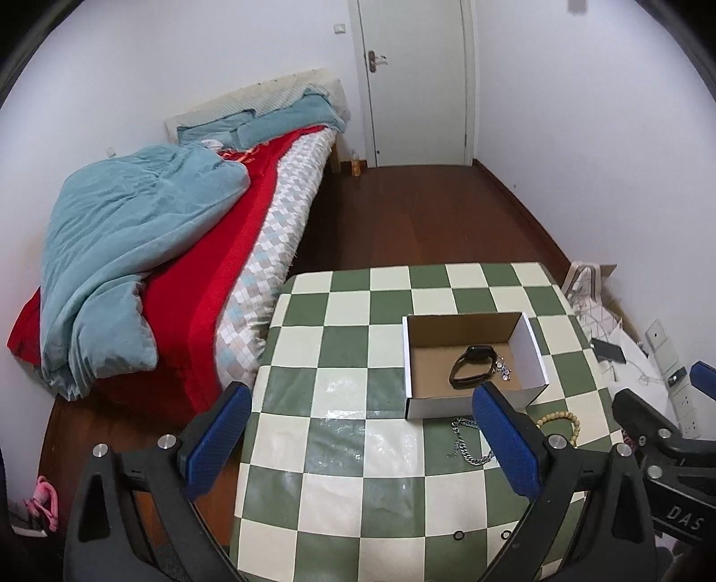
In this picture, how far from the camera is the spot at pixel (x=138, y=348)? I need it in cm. 36.0 cm
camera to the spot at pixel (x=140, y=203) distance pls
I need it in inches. 23.2 in
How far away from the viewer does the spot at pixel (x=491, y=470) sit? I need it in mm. 268 mm
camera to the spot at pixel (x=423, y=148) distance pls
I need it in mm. 2020 mm
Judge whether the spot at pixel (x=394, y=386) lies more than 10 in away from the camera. Yes
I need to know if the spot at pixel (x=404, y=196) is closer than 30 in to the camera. No
